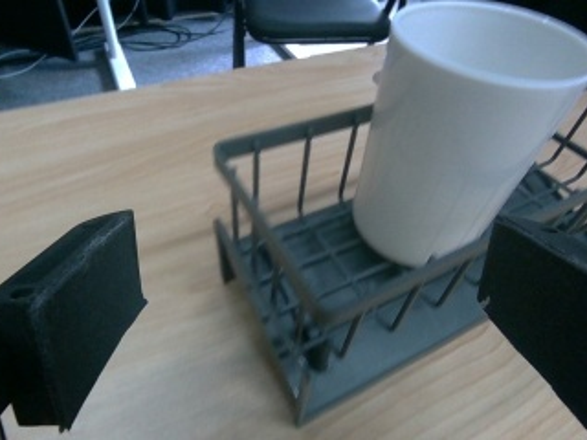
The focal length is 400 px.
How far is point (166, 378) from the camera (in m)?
0.204
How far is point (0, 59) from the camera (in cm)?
167.9
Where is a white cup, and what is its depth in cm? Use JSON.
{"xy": [472, 134], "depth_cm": 13.9}
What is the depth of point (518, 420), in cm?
19.6
